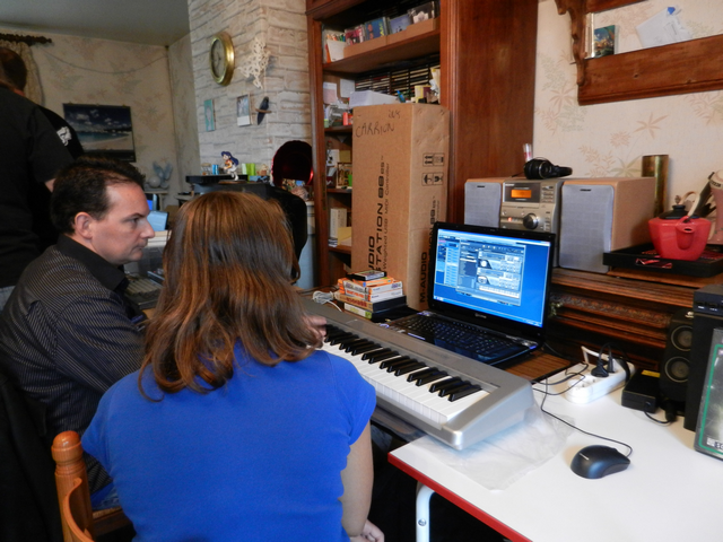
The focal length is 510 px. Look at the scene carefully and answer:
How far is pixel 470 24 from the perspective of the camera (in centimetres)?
174

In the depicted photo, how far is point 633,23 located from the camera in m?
1.63

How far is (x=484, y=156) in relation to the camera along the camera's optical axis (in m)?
1.89

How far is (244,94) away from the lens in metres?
3.16

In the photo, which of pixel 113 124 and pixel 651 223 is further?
pixel 113 124

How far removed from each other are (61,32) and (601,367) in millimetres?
6408

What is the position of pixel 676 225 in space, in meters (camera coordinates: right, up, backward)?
(0.77, 0.11, -1.25)

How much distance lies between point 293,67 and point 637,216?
7.20 feet

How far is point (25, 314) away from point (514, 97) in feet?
5.57

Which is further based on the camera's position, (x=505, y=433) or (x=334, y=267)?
(x=334, y=267)

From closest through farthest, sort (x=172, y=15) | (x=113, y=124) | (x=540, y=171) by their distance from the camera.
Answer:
1. (x=540, y=171)
2. (x=172, y=15)
3. (x=113, y=124)

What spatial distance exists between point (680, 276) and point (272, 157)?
7.49ft

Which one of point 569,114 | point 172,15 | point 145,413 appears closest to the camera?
point 145,413

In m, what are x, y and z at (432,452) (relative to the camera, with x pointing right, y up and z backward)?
(0.14, -0.36, -1.00)

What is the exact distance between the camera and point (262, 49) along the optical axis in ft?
9.36

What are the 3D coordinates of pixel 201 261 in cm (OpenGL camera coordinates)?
(-25, 2, -80)

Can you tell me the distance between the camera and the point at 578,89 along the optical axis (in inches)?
70.8

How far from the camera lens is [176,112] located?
623 cm

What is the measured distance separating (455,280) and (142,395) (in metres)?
1.07

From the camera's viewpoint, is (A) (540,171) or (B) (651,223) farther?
(A) (540,171)

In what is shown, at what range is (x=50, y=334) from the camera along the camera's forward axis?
3.64 feet

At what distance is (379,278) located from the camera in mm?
1806

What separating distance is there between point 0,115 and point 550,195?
178cm
